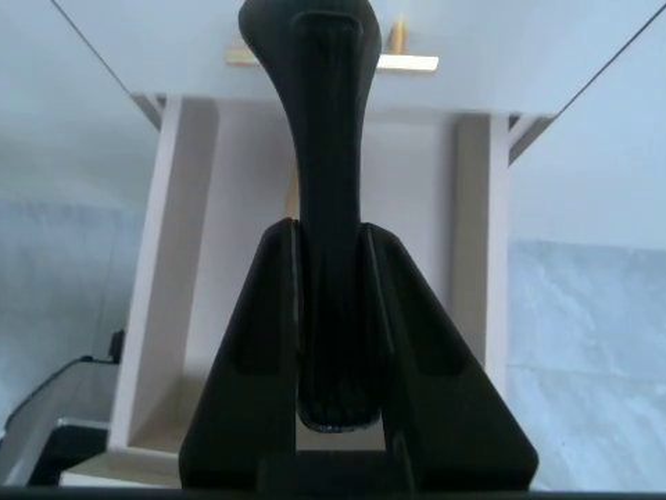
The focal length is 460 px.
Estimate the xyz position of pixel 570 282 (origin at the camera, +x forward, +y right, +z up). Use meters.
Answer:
(1.002, 0.501, -0.069)

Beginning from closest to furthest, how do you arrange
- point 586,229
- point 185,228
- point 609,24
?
point 609,24 < point 185,228 < point 586,229

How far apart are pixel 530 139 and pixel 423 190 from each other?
144 mm

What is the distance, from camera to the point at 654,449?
0.981m

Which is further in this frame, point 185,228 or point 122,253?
point 122,253

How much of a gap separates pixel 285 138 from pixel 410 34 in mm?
302

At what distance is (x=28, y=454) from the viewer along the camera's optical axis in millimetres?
559

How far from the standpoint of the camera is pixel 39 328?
1.003 meters

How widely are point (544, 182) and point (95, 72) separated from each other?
59.0 centimetres

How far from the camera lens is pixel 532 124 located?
50.2 centimetres

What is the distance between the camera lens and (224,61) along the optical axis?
14.73 inches

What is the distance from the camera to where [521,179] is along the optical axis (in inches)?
25.90

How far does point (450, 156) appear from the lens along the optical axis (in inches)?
24.69

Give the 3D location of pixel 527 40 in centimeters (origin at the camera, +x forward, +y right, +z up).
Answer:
(35.6, 14.7, 15.9)

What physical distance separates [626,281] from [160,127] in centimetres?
97.7

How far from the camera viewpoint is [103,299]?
1011mm

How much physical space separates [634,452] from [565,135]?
800mm

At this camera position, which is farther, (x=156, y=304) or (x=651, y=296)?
(x=651, y=296)

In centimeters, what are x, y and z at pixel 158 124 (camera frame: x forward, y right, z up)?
(49.0, -19.6, 14.0)

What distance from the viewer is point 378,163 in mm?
639

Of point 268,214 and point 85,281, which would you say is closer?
point 268,214

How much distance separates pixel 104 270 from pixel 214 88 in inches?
30.07

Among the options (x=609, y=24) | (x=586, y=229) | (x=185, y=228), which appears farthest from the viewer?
(x=586, y=229)
